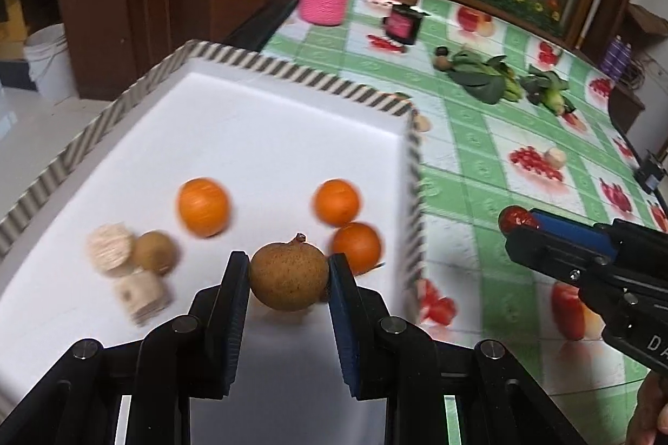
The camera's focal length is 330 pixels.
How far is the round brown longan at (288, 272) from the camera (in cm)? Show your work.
True span ≈ 2.5 cm
Edges: (280, 242), (299, 310)
Span in pixels = √((299 − 280)² + (310 − 242)²) = 71 px
Distance from the camera = focal length × true span / span in pixels = 330 × 2.5 / 71 = 11.6 cm
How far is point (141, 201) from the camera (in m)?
0.207
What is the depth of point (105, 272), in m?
0.154
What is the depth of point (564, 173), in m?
0.320
